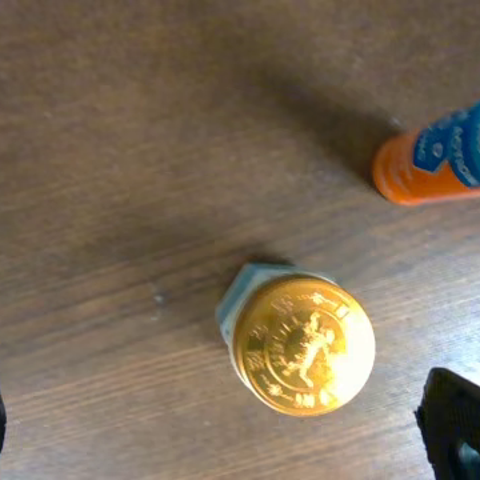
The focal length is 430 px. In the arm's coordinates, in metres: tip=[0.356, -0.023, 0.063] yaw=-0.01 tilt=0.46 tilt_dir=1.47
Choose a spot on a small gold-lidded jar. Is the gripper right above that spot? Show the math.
Small gold-lidded jar: pixel (296, 327)
Spot straight below the gripper: (205, 328)
Error right in the picture ≈ 0.024 m
Error up in the picture ≈ 0.011 m
Picture right, in the arm's axes = (cos(yaw), sin(yaw)) = (cos(-0.01), sin(-0.01)) = (1.000, -0.010)
Picture up, in the arm's axes = (-sin(yaw), cos(yaw)) = (0.010, 1.000)
Move = error right × picture right + error up × picture up = 0.024 × (1.000, -0.010) + 0.011 × (0.010, 1.000) = (0.024, 0.011) m
Target = tip + move = (0.356, -0.023) + (0.024, 0.011) = (0.380, -0.012) m
Length of the move = √(0.024² + 0.011²) = 0.026 m
Lined up (within 0.02 m)? 0.026 ≥ 0.02, so no
